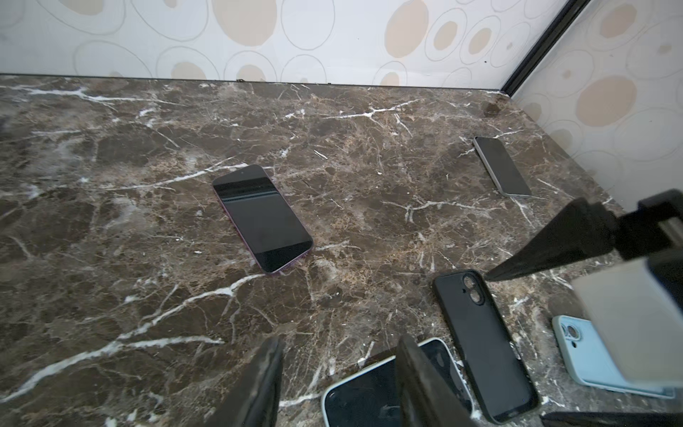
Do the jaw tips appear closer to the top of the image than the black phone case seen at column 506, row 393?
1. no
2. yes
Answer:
2. yes
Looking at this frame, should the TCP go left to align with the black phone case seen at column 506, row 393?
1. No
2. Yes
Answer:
1. No
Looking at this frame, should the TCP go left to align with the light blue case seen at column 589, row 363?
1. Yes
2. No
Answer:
2. No
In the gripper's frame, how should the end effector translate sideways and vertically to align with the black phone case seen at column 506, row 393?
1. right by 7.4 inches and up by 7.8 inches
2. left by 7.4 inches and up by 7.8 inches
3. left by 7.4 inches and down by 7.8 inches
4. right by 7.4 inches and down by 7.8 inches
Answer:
4. right by 7.4 inches and down by 7.8 inches
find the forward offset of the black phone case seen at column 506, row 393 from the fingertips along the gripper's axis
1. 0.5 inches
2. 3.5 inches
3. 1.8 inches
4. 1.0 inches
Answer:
2. 3.5 inches
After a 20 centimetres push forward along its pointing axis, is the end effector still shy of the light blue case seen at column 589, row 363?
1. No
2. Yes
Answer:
1. No
